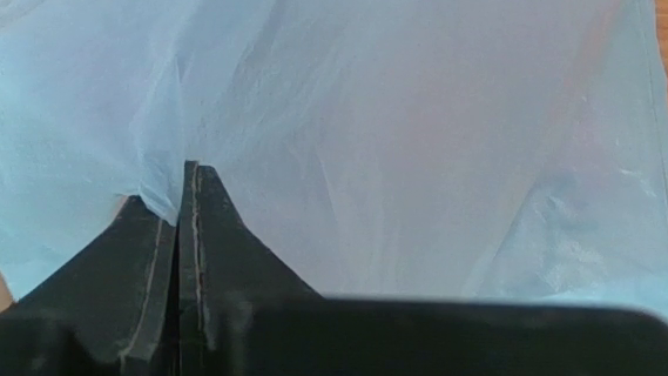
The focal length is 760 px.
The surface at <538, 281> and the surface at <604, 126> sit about 8 centimetres from each other.
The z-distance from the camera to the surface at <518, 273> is 39 centimetres.
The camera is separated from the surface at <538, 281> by 40 centimetres.
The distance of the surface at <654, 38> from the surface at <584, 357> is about 40 centimetres.
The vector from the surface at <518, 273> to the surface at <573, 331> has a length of 36 centimetres.
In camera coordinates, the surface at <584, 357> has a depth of 4 centimetres.
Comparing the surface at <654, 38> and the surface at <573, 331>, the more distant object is the surface at <654, 38>.
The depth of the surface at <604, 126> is 40 centimetres.
